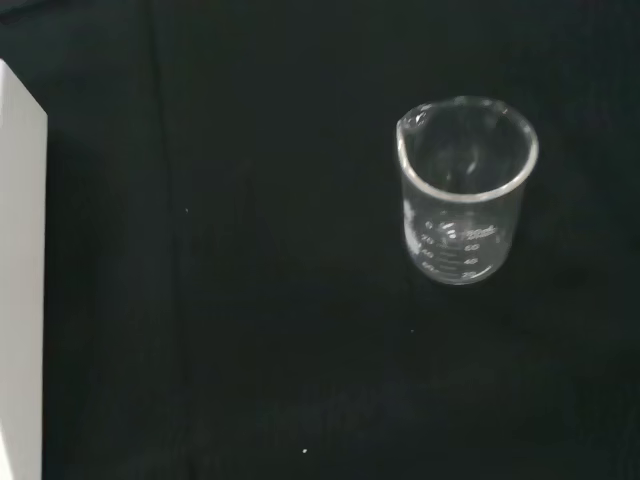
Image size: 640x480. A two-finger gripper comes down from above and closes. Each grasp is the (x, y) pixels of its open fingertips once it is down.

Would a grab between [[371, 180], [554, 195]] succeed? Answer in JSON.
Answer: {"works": true}

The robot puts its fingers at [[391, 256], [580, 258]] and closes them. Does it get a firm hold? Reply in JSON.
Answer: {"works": false, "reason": "slips"}

